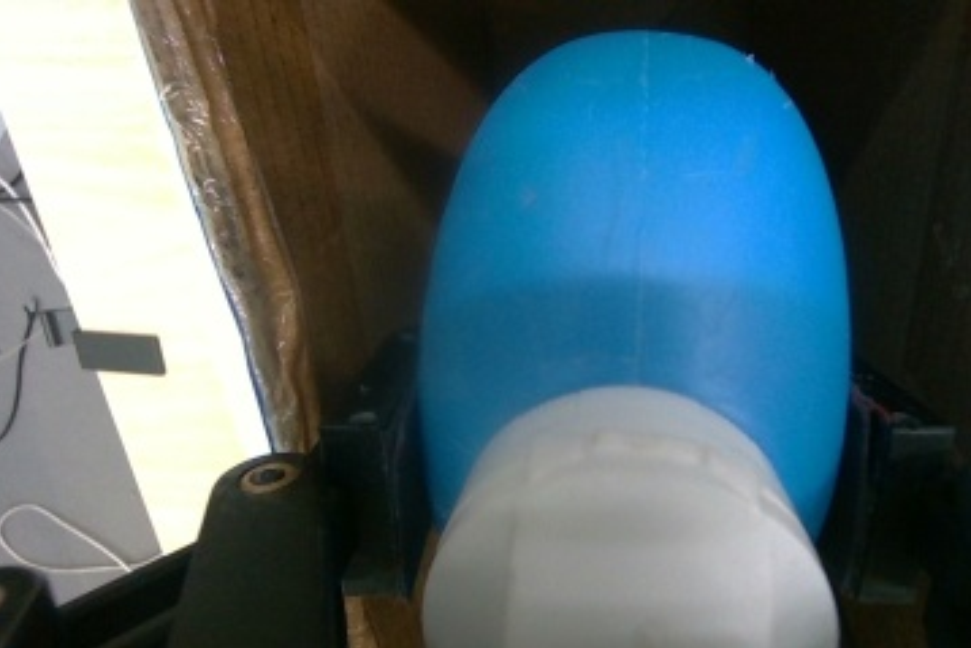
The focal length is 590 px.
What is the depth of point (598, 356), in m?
0.07
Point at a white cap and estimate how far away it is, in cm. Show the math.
Pixel: (630, 535)
Edges: (451, 519), (796, 519)
Size in the image = 796 − 451 = 345 px
Real size ≈ 3.4 cm
Depth = focal length × real size / size in the image = 590 × 3.4 / 345 = 5.8 cm
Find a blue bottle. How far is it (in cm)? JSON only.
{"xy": [636, 256], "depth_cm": 7.0}
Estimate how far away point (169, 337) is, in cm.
31.2
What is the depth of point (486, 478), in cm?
6.1
